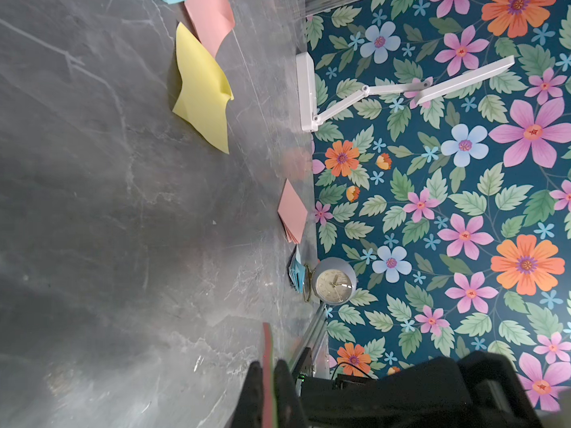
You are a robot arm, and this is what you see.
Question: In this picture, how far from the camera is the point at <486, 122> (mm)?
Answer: About 614 mm.

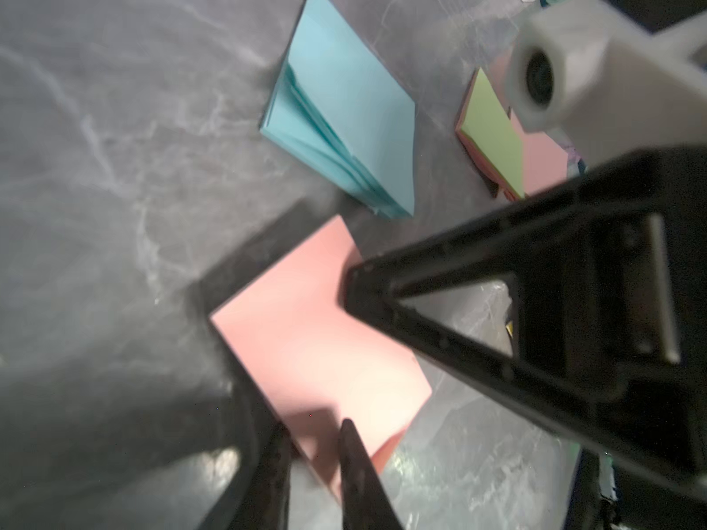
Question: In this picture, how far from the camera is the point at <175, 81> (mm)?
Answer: About 84 mm.

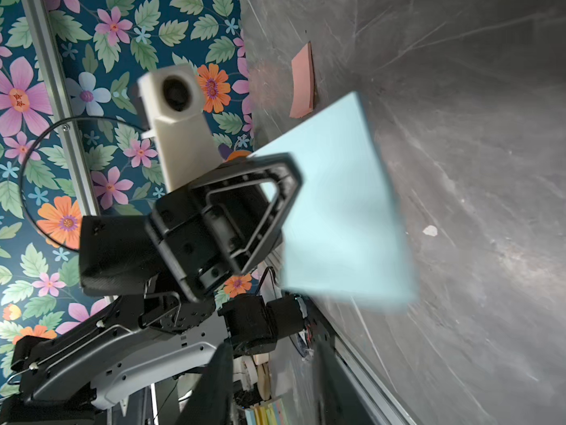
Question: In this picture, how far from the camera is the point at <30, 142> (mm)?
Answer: About 504 mm.

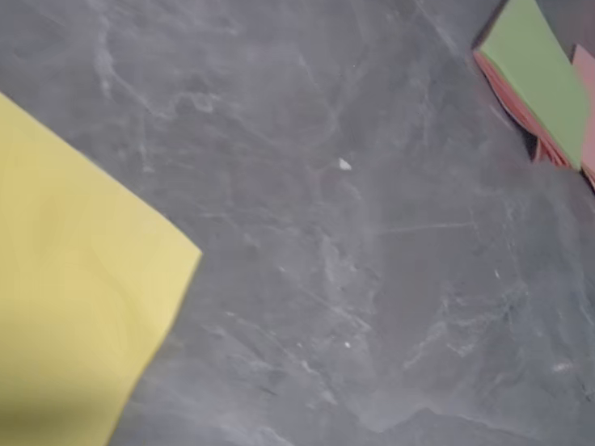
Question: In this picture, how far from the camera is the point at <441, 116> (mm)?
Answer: About 265 mm.

